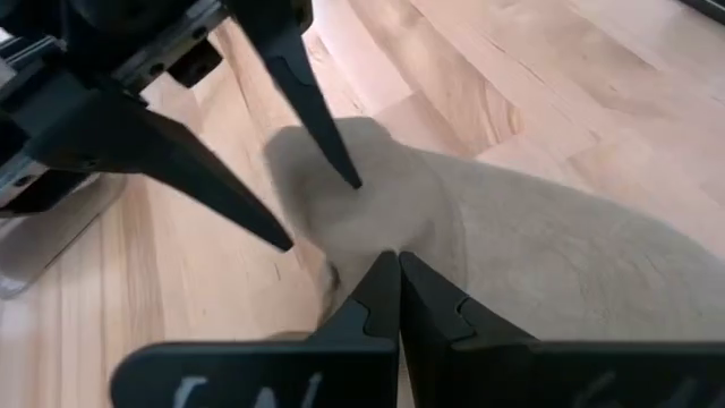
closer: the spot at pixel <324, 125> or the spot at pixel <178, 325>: The spot at pixel <324, 125>.
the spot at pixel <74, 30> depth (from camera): 112 mm.
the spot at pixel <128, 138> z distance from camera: 117 mm.
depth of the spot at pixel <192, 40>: 133 mm.
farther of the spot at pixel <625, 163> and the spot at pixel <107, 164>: The spot at pixel <625, 163>.
